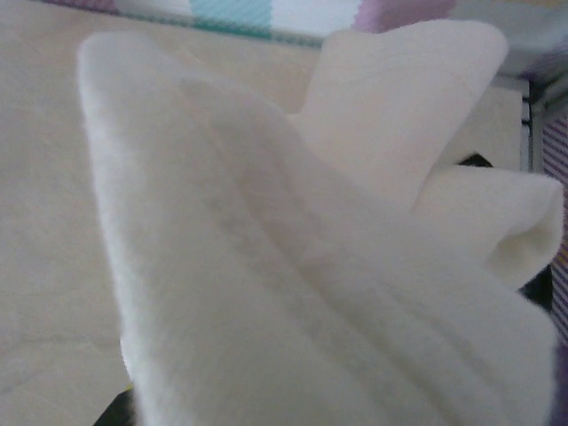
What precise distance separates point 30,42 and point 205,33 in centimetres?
18.3

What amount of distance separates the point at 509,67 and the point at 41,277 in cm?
54.5

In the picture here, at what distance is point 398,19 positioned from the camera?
1.163 feet

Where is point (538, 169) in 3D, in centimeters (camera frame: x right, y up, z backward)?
(29.5, 5.1, -39.5)

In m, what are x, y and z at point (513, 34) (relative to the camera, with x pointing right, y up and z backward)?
(0.239, 0.184, -0.354)

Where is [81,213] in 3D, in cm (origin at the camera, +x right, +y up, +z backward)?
(-19.2, 0.1, -33.5)

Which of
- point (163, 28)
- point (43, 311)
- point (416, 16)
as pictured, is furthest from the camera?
point (163, 28)

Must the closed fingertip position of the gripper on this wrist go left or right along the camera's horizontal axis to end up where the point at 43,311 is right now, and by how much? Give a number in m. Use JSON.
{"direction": "left", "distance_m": 0.218}

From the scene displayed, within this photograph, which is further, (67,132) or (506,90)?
(506,90)

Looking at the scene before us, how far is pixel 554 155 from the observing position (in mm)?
399

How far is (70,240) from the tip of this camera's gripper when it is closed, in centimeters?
31.1

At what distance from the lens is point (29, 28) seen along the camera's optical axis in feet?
1.21

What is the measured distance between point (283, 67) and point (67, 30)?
0.769ft

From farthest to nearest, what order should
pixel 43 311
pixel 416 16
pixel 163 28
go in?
pixel 163 28 → pixel 416 16 → pixel 43 311

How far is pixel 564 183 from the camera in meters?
0.39

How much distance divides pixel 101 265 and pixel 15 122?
0.566 feet

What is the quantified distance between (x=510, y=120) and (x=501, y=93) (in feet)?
0.11

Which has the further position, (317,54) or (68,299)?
(317,54)

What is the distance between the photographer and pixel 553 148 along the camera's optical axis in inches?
15.78

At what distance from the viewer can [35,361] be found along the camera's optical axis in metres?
0.31

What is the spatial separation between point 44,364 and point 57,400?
3.3cm

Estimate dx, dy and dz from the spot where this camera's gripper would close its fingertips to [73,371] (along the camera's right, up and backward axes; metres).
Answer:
(-0.186, -0.106, -0.216)

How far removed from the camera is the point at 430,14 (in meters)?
0.34

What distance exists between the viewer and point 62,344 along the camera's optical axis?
1.025ft

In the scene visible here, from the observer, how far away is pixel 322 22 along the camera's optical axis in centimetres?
37.0

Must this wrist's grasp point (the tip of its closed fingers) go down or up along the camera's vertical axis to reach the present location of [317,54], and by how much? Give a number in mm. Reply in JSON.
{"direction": "up", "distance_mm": 212}

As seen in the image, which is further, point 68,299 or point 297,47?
point 297,47
